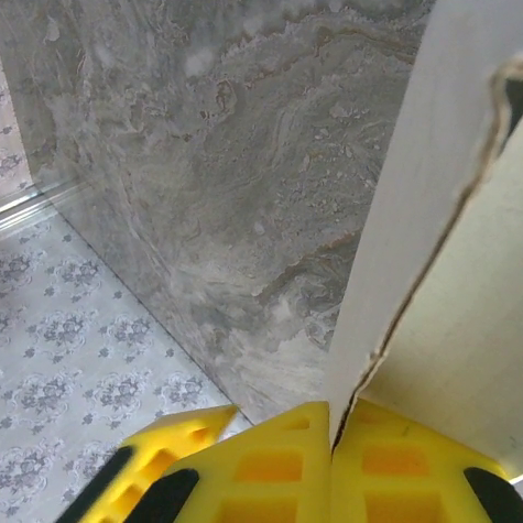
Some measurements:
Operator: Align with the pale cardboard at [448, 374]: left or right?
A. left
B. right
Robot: B
